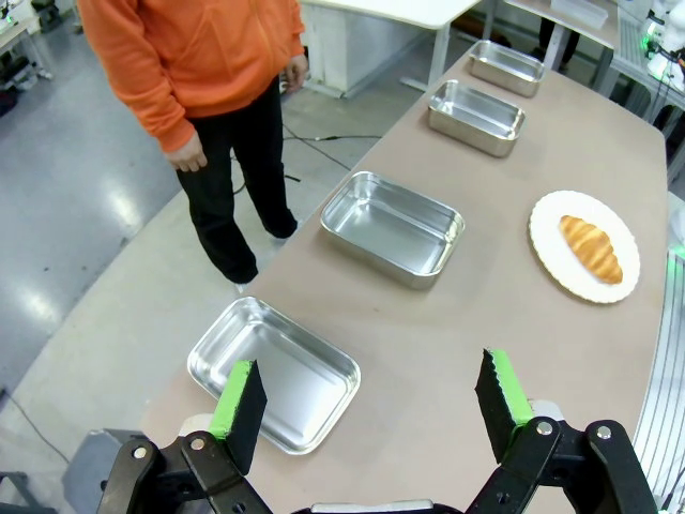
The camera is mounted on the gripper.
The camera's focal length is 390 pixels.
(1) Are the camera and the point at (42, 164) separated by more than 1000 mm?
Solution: Yes
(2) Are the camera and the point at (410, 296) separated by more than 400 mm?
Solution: Yes
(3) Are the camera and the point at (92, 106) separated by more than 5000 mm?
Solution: No
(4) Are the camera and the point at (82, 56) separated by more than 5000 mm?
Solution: No
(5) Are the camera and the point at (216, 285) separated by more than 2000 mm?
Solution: No
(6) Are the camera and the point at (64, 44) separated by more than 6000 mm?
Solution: No
